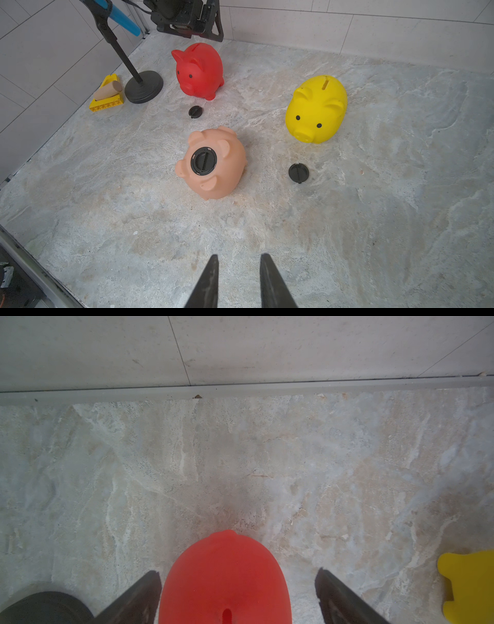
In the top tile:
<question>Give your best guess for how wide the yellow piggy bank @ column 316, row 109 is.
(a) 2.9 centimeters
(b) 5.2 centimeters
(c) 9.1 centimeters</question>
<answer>(c)</answer>
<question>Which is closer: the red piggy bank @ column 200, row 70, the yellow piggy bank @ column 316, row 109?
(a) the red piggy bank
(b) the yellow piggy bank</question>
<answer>(b)</answer>
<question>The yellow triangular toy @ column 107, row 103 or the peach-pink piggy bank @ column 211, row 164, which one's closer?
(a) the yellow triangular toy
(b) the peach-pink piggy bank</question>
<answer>(b)</answer>
